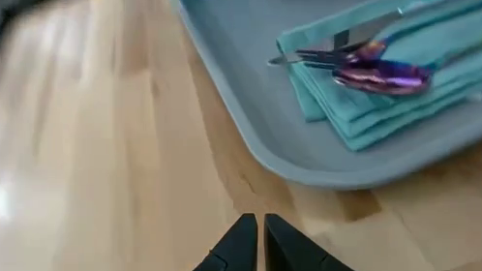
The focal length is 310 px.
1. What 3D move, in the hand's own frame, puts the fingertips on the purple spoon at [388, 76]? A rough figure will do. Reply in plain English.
90 mm right, 47 mm up and 119 mm forward in the hand's frame.
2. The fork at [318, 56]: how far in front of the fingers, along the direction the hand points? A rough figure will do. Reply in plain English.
Something like 164 mm.
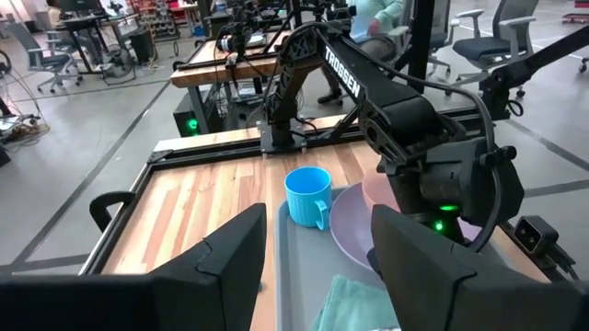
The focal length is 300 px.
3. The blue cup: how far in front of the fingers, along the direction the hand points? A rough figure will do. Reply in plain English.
Something like 372 mm.
